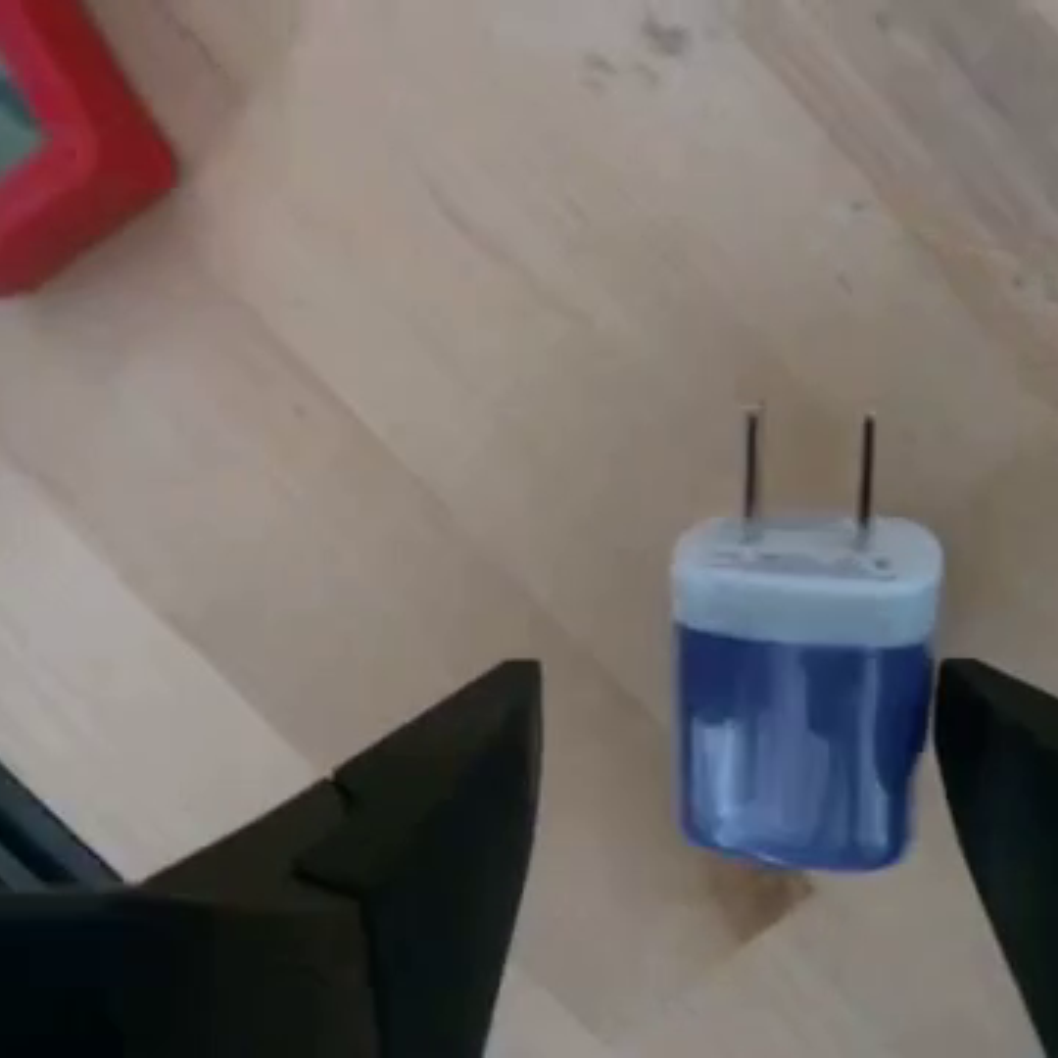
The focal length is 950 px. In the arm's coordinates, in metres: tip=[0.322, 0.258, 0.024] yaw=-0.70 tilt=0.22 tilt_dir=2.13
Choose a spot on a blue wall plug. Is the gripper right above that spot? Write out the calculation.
Blue wall plug: at (803, 692)
Spot straight below the gripper: (736, 693)
Offset right in the picture ≈ 0.008 m
Offset up in the picture ≈ 0.006 m
Picture right, in the arm's axes = (cos(yaw), sin(yaw)) = (cos(-0.70), sin(-0.70)) = (0.765, -0.644)
Picture up, in the arm's axes = (-sin(yaw), cos(yaw)) = (0.644, 0.765)
Move = offset right × picture right + offset up × picture up = 0.008 × (0.765, -0.644) + 0.006 × (0.644, 0.765) = (0.010, -0.001) m
New position = tip + move = (0.322, 0.258) + (0.010, -0.001) = (0.332, 0.257) m
Distance to move = √(0.010² + (-0.001)²) = 0.010 m
Lined up (within 0.02 m)? 0.010 < 0.02, so yes
